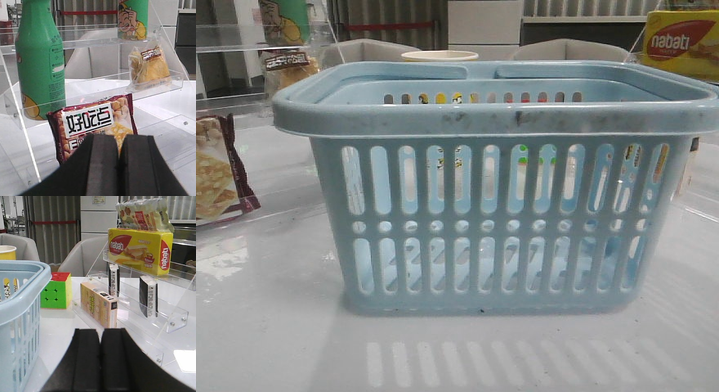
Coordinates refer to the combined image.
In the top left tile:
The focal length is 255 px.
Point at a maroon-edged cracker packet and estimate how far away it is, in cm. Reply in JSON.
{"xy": [93, 125], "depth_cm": 36.8}
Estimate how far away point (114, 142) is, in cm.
10.8
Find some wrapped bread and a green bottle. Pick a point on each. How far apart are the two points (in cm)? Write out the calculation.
Wrapped bread: pixel (150, 67), depth ≈ 49.0 cm
Green bottle: pixel (39, 54), depth ≈ 34.6 cm
Offset across the image ≈ 16.7 cm
Depth offset = 49.0 - 34.6 = 14.4 cm
Distance = sqrt(offset across the image^2 + depth offset^2) = sqrt(16.7^2 + 14.4^2) = 22.1 cm
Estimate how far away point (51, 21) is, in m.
0.358
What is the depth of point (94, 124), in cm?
36.9
